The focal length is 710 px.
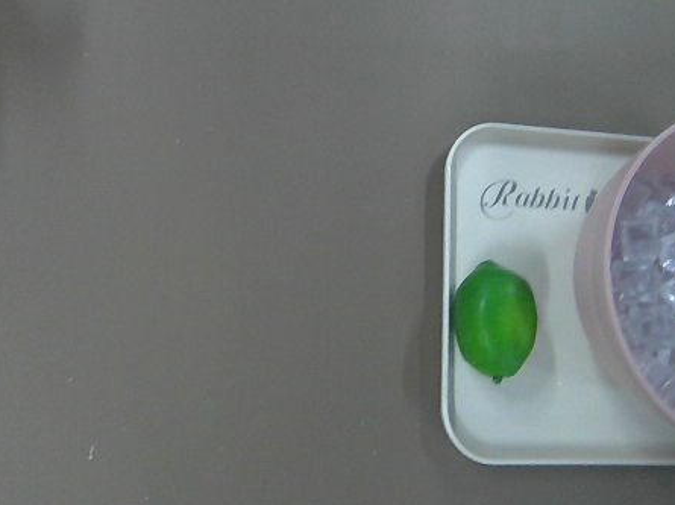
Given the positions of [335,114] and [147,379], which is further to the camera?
[335,114]

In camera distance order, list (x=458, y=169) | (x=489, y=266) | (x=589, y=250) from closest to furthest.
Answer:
1. (x=589, y=250)
2. (x=489, y=266)
3. (x=458, y=169)

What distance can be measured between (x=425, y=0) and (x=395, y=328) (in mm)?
230

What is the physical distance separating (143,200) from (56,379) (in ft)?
0.390

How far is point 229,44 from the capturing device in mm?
460

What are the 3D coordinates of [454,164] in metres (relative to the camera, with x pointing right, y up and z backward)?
(0.079, 0.060, -0.479)

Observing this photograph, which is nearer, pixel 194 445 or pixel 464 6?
pixel 194 445

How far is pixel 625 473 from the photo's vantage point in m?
0.486

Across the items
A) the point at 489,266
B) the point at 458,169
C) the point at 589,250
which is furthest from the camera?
the point at 458,169

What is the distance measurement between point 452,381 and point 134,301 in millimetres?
209

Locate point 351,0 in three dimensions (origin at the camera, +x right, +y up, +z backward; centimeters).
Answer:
(0.9, 17.3, -48.2)

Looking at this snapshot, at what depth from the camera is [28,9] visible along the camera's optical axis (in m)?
0.434

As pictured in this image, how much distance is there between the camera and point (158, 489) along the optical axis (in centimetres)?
42.0

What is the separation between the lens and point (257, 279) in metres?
0.447

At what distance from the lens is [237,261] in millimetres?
445

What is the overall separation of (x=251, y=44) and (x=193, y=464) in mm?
270

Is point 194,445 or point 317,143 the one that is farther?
point 317,143

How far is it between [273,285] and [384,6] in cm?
20.9

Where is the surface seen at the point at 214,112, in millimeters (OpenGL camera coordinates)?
(-80, 91, -453)

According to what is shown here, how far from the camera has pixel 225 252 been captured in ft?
1.458

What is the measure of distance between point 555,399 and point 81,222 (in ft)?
1.077

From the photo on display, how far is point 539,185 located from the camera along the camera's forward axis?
49.5 centimetres

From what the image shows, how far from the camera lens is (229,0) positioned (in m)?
0.463
